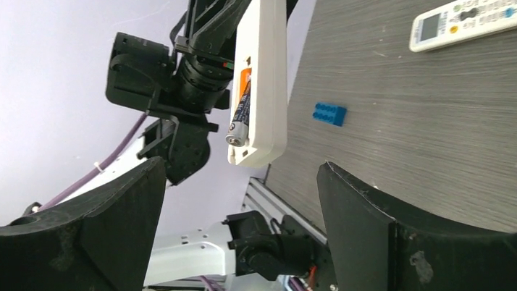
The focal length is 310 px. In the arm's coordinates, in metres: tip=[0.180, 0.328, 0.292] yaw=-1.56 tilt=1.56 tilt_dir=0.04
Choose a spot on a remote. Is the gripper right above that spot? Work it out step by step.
Remote: at (502, 9)
Going straight down, the gripper lands: right of the image
Gap right in the image ~ 0.066 m (as if seen from straight overhead; perspective puts the point's pixel left of the landing spot)
Gap up in the image ~ 0.204 m
Image right, in the arm's axes = (cos(yaw), sin(yaw)) = (cos(-1.56), sin(-1.56)) = (0.011, -1.000)
Image up, in the arm's axes = (-sin(yaw), cos(yaw)) = (1.000, 0.011)
Move = gap right * image right + gap up * image up = 0.066 * (0.011, -1.000) + 0.204 * (1.000, 0.011) = (0.205, -0.064) m
Goal = tip + move = (0.180, 0.328) + (0.205, -0.064) = (0.385, 0.264) m
Length of the move = sqrt(0.205**2 + (-0.064)**2) = 0.215 m
Lined up (within 0.02 m)? 0.215 >= 0.02, so no
